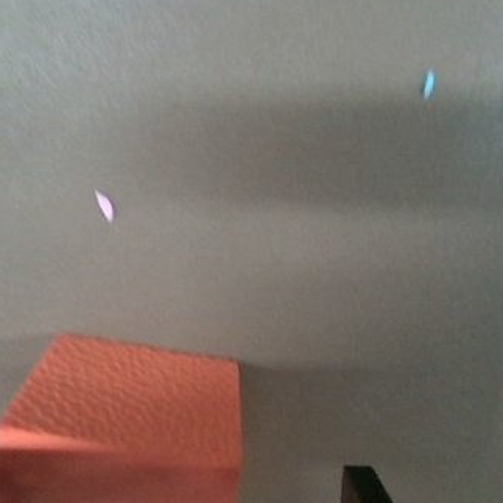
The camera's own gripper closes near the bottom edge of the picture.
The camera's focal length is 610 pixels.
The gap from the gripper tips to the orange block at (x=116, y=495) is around 0.9 inches.
